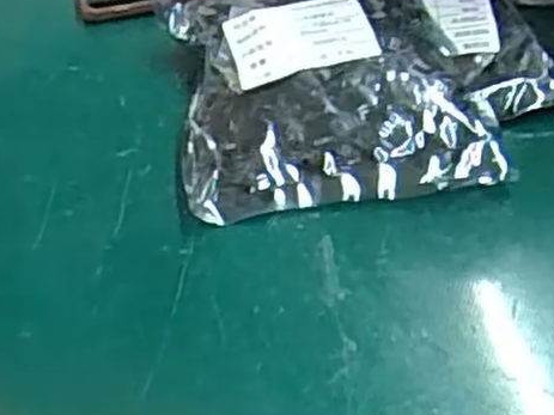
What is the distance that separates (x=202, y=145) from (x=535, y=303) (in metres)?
0.168

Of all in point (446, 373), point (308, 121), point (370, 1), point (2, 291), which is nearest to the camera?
point (446, 373)

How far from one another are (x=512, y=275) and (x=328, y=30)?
0.151 m

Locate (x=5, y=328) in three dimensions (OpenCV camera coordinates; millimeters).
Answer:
(-107, 48, 351)

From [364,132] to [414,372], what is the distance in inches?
4.75

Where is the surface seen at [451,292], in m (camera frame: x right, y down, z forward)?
(0.070, 0.034, 0.350)

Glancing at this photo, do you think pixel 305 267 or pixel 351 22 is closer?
pixel 305 267

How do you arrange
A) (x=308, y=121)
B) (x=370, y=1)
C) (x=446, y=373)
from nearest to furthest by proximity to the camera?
(x=446, y=373) → (x=308, y=121) → (x=370, y=1)

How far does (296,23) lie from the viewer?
0.427 m

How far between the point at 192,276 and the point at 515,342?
0.133 metres

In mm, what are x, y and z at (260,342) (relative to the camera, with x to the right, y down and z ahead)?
(-6, 52, 341)

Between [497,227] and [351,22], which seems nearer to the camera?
[497,227]

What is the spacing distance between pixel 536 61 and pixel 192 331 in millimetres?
214

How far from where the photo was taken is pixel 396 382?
323mm

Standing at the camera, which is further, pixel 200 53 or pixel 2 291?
pixel 200 53

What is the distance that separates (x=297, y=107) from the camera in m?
0.405

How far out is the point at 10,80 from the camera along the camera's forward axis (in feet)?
1.604

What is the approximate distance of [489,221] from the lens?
0.374 meters

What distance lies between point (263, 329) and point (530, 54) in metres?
0.196

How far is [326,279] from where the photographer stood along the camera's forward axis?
0.362m

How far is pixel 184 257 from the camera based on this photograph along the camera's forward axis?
14.78 inches

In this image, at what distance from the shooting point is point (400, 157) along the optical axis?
392 millimetres

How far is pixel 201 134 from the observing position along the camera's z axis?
417mm
